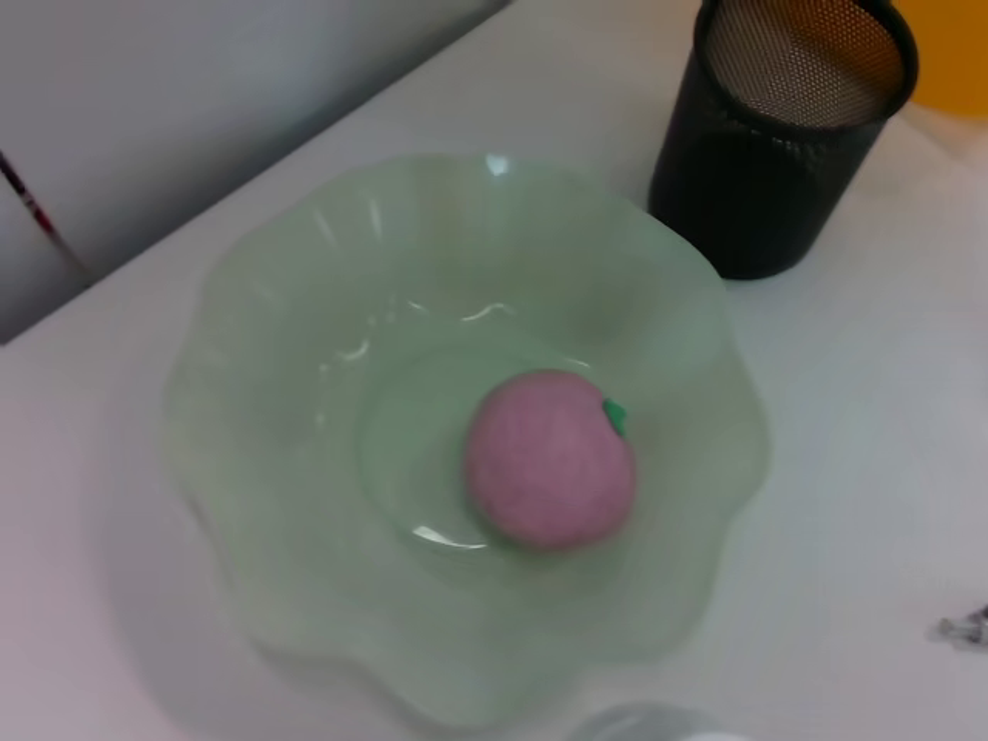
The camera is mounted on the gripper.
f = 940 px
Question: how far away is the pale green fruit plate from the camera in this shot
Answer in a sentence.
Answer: The camera is 40.7 centimeters from the pale green fruit plate.

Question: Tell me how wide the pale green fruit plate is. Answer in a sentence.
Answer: I'd estimate 21.1 centimeters.

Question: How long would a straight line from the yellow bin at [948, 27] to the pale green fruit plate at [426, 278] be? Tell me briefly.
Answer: ~25.5 centimeters

